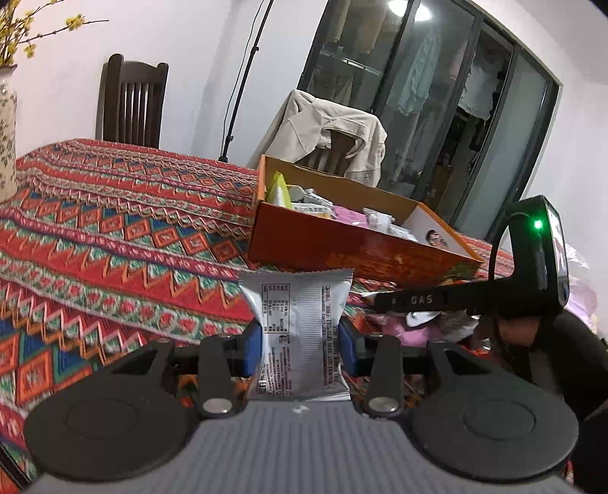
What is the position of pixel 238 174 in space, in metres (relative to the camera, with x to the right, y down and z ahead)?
(-0.126, -0.157, 0.543)

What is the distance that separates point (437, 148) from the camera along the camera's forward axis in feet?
6.29

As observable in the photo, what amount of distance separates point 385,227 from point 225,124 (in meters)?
1.45

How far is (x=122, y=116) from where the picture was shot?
654mm

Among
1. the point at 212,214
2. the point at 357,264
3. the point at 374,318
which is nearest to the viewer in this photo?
the point at 374,318

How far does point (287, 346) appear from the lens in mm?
129

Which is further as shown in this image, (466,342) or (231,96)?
(231,96)

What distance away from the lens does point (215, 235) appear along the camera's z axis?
327mm

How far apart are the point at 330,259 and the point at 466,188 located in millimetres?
2380

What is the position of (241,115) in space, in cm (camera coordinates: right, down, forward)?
(-37.2, -85.1, 158.0)

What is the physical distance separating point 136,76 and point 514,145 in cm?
278.8

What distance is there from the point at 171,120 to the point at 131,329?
1337 mm

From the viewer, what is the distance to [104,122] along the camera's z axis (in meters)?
0.58

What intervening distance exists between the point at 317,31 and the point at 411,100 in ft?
3.70

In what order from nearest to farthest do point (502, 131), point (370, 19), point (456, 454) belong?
1. point (456, 454)
2. point (370, 19)
3. point (502, 131)

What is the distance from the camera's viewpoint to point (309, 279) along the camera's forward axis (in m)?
0.13

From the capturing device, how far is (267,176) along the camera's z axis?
0.47 meters

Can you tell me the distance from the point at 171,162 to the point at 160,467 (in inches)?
22.33

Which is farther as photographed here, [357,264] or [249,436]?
[357,264]

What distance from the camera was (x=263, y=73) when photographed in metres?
1.50

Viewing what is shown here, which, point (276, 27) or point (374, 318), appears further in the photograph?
point (276, 27)

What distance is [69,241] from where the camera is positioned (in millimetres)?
224

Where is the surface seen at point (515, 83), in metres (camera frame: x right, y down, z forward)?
(1.875, -1.487, 1.602)
